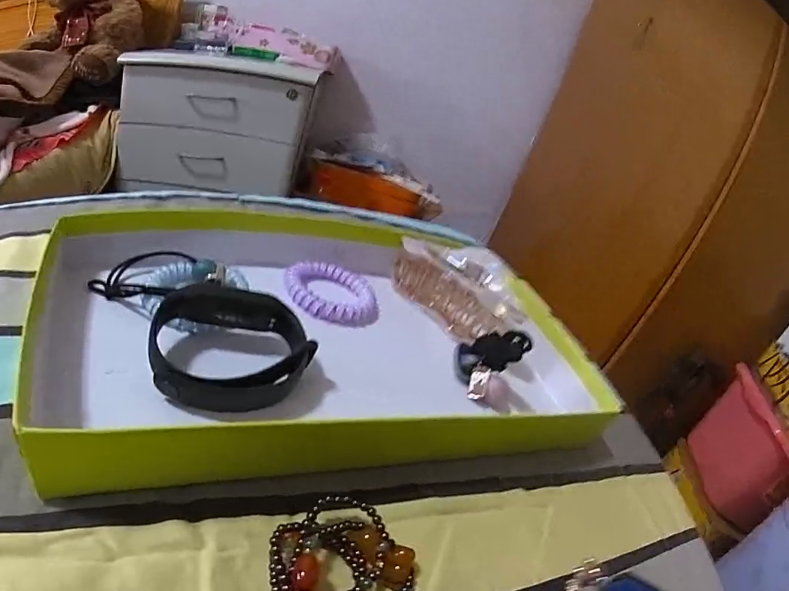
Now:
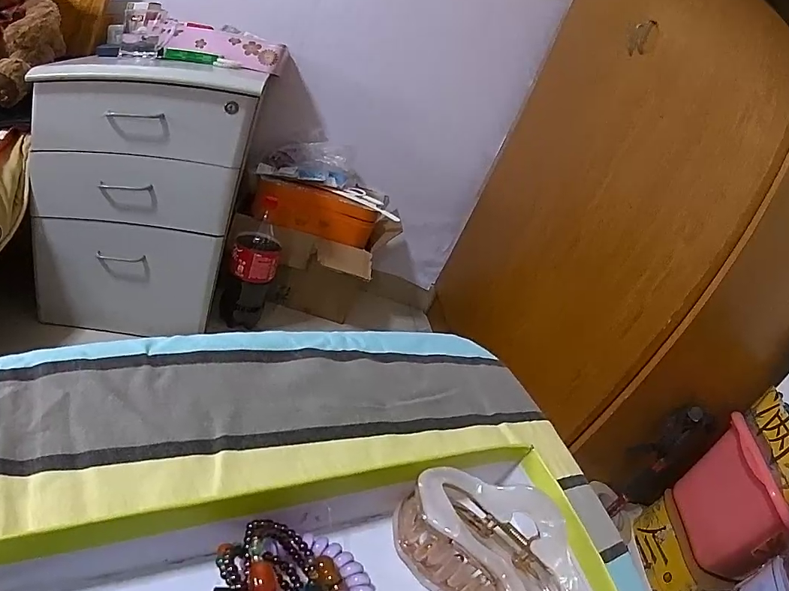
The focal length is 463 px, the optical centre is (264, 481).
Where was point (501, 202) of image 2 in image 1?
[531, 190]
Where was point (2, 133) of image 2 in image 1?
[92, 107]
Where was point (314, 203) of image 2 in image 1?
[364, 185]
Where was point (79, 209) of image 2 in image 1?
[159, 174]
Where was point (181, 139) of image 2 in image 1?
[249, 119]
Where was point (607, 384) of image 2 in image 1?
[614, 327]
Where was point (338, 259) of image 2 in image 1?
hidden
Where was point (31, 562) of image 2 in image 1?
[176, 232]
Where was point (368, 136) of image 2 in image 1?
[412, 130]
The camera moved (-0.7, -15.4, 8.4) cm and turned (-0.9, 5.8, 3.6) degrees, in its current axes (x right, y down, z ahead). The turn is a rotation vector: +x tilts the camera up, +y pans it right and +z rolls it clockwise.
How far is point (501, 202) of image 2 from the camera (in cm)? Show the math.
Same point in image 1: (531, 190)
Lens distortion: too large to triangulate
Estimated depth ~ 86.0 cm
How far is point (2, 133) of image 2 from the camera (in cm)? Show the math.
Same point in image 1: (92, 107)
Lens distortion: too large to triangulate
Estimated depth ~ 56.9 cm
